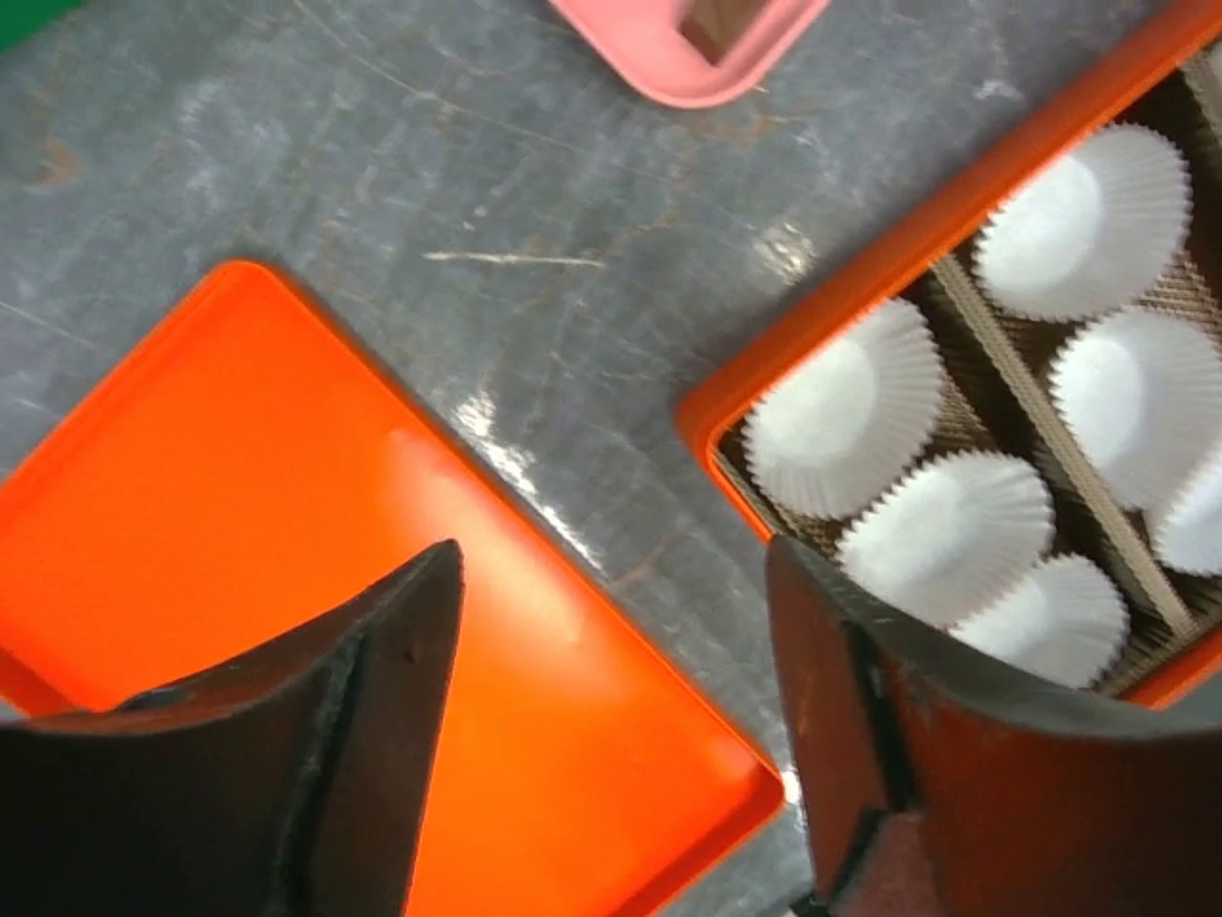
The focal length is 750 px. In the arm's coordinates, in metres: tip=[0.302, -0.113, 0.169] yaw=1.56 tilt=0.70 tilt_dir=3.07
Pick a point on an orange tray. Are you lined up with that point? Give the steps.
Orange tray: at (243, 476)
Going straight down, the gripper lands at: (599, 437)
Error right in the image: about -0.143 m
Error up in the image: about -0.013 m
Image right, in the arm's axes = (cos(yaw), sin(yaw)) = (cos(1.56), sin(1.56)) = (0.011, 1.000)
Image up, in the arm's axes = (-sin(yaw), cos(yaw)) = (-1.000, 0.011)
Move = error right * image right + error up * image up = -0.143 * (0.011, 1.000) + (-0.013) * (-1.000, 0.011) = (0.011, -0.143) m
New position = tip + move = (0.302, -0.113) + (0.011, -0.143) = (0.313, -0.256) m
Distance to move = sqrt(0.011^2 + (-0.143)^2) = 0.143 m
Lined up (within 0.02 m)? 0.143 >= 0.02, so no
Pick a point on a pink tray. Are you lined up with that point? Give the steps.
Pink tray: at (634, 33)
Going straight down, the gripper lands at: (599, 437)
Error right in the image: about 0.014 m
Error up in the image: about 0.150 m
Image right, in the arm's axes = (cos(yaw), sin(yaw)) = (cos(1.56), sin(1.56)) = (0.011, 1.000)
Image up, in the arm's axes = (-sin(yaw), cos(yaw)) = (-1.000, 0.011)
Move = error right * image right + error up * image up = 0.014 * (0.011, 1.000) + 0.150 * (-1.000, 0.011) = (-0.150, 0.016) m
New position = tip + move = (0.302, -0.113) + (-0.150, 0.016) = (0.152, -0.097) m
Distance to move = sqrt((-0.150)^2 + 0.016^2) = 0.151 m
Lined up (within 0.02 m)? 0.151 >= 0.02, so no
